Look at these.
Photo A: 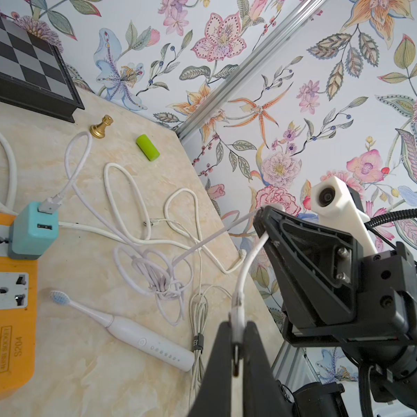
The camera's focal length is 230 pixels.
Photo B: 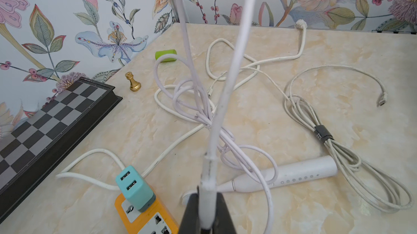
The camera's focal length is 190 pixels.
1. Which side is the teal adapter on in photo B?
Left
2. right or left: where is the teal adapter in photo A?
Left
